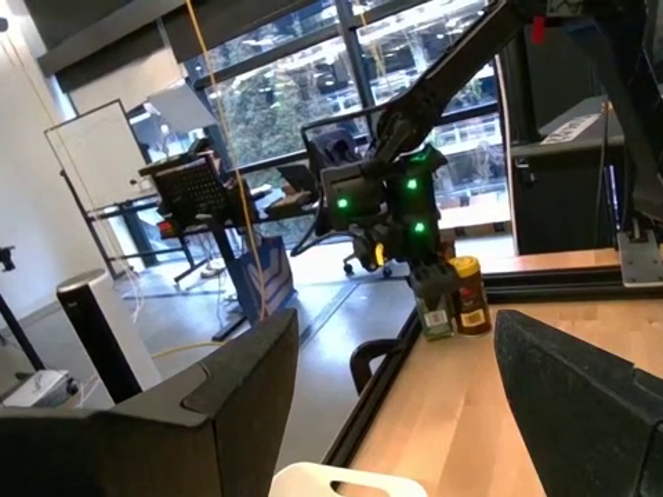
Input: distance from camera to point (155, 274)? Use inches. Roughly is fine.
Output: Approx. 177 in.
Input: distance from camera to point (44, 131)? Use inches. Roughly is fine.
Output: Approx. 163 in.
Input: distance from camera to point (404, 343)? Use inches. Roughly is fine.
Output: Approx. 25 in.
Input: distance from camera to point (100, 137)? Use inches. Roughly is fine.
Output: Approx. 144 in.
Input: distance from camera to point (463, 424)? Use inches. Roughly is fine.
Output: Approx. 19 in.
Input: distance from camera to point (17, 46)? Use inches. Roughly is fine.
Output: Approx. 159 in.
